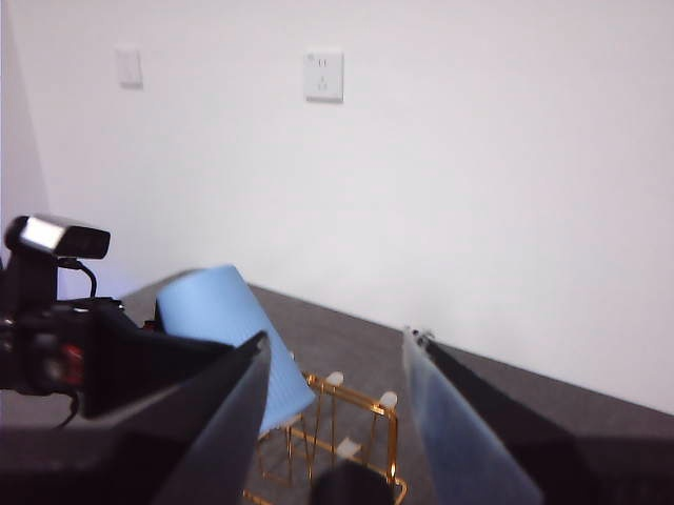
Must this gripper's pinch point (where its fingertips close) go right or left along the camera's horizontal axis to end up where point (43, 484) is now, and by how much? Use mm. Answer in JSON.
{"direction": "left", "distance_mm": 33}

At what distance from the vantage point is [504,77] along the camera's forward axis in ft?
2.44

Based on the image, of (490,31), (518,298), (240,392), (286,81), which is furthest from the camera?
(286,81)

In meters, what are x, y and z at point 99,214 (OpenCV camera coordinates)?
(-0.702, -0.106, 1.363)

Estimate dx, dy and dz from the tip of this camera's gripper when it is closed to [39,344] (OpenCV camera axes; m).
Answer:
(-0.179, 0.029, 0.145)

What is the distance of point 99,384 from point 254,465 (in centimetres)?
46.4

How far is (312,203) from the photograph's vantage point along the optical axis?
1.01m

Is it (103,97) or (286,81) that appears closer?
(286,81)

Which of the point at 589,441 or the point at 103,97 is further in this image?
the point at 103,97

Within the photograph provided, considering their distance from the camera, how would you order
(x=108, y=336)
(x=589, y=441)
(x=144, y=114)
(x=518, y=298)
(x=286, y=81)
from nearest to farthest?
(x=589, y=441) → (x=108, y=336) → (x=518, y=298) → (x=286, y=81) → (x=144, y=114)

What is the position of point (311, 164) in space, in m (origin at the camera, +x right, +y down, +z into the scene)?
(-0.070, -0.178, 0.975)

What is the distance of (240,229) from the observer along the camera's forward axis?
1.13 meters

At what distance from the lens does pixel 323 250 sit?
3.397 feet

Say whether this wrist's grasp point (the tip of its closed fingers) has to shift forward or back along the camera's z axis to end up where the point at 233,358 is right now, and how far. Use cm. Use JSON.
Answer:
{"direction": "back", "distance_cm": 2.6}

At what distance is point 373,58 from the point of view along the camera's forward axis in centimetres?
83.6

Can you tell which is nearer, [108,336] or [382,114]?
[108,336]

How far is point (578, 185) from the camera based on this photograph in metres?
0.75

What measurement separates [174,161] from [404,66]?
62.5 centimetres

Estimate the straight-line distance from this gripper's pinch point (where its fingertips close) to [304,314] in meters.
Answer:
0.92

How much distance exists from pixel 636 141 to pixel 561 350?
37.7 centimetres

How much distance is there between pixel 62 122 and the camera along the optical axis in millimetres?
1299

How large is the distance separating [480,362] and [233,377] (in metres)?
0.88

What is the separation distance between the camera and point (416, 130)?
33.27 inches

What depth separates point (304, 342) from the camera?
947mm

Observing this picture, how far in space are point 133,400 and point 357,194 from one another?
732 mm

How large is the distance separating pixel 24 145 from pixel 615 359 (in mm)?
1546

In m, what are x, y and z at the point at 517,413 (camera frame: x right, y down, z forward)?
(0.032, 0.030, 0.088)
